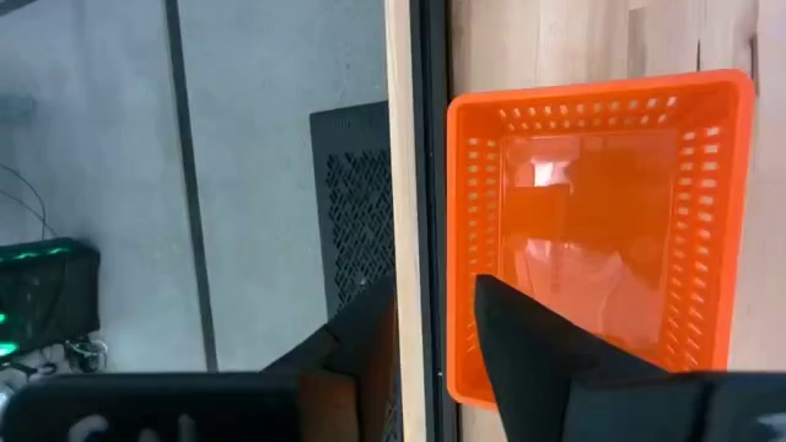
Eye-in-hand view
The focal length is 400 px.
Question: In gripper-forward terms, how far away is the red-orange basket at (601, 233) from the tips (cm)? Answer in JSON.
Answer: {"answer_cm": 10.4}

Question: Give the horizontal offset in the image from the fingertips to the red-orange basket. I need it in cm. Answer in JSON. Positive means right.
Answer: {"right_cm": 10.0}

